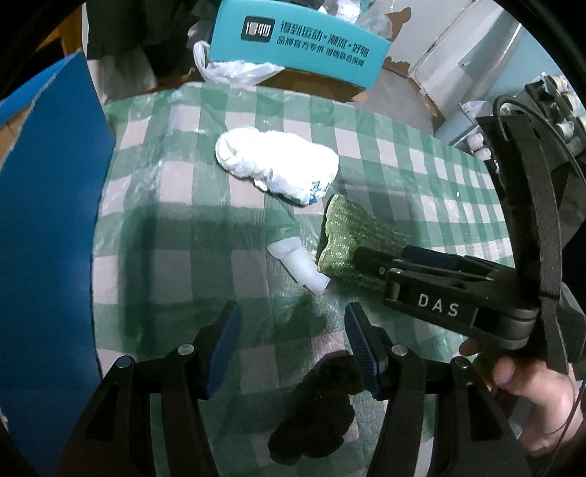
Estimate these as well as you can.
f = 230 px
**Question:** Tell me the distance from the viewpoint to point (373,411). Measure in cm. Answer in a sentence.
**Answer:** Along the camera's viewing axis, point (373,411) is 15.4 centimeters out.

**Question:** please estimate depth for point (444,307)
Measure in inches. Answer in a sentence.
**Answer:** The camera is separated from point (444,307) by 3.3 inches.

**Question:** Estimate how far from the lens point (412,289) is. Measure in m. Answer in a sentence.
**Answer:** From where the picture was taken, point (412,289) is about 0.098 meters away.

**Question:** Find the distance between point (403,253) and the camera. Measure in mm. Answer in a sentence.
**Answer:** In this image, the depth of point (403,253) is roughly 204 millimeters.

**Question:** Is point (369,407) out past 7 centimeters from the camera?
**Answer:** Yes

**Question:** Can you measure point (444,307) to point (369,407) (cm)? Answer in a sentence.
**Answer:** The straight-line distance between point (444,307) and point (369,407) is 13.6 centimeters.

